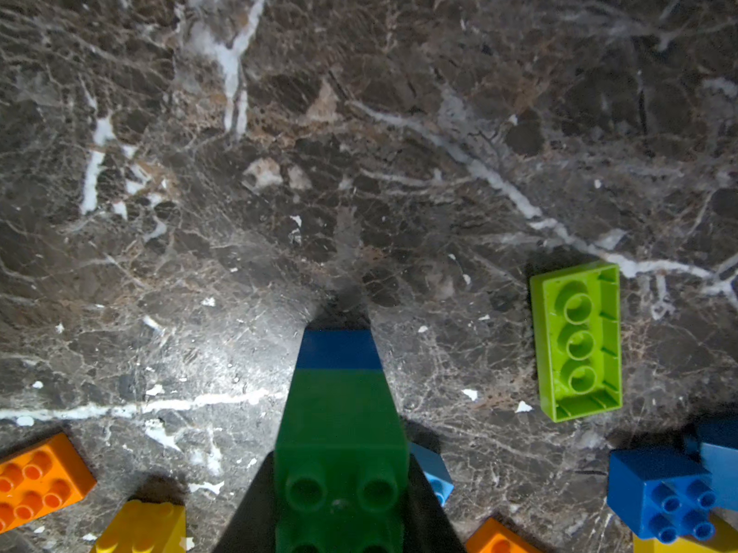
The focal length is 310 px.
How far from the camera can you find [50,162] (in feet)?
0.386

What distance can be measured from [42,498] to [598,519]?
0.292 meters

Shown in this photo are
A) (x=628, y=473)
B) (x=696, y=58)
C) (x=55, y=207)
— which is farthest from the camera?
(x=628, y=473)

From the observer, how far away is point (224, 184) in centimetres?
12.8

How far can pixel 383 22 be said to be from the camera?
126 mm

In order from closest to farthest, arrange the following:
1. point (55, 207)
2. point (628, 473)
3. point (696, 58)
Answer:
point (55, 207) < point (696, 58) < point (628, 473)

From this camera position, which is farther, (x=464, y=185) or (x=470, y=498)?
(x=470, y=498)

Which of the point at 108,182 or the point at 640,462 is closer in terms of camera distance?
the point at 108,182

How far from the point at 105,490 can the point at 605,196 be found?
0.279 meters

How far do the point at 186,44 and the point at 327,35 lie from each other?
0.056m

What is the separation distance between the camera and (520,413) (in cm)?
16.6

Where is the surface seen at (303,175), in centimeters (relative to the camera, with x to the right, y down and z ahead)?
(-2.9, -4.0, 13.2)

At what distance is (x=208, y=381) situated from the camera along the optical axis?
5.62 inches

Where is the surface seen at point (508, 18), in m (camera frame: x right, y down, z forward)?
(0.054, -0.095, 0.131)

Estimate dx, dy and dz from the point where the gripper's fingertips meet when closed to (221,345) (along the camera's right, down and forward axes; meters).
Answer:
(-0.061, -0.022, 0.047)

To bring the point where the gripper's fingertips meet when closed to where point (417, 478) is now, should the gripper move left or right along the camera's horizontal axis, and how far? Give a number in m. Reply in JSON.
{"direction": "right", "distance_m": 0.021}

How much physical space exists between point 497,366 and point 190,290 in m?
0.151

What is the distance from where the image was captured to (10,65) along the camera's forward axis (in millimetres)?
110

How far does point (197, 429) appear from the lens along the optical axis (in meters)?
0.147

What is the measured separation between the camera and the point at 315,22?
12.2 cm

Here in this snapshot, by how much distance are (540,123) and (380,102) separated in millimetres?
68

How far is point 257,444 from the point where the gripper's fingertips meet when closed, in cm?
8.1

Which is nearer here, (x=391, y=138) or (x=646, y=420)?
(x=391, y=138)

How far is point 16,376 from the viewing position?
131mm

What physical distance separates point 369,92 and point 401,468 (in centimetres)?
12.6

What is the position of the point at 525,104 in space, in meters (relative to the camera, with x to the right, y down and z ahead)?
(0.064, -0.066, 0.138)

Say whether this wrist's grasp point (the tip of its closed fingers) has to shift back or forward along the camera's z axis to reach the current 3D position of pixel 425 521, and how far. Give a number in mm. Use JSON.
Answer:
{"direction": "back", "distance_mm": 28}
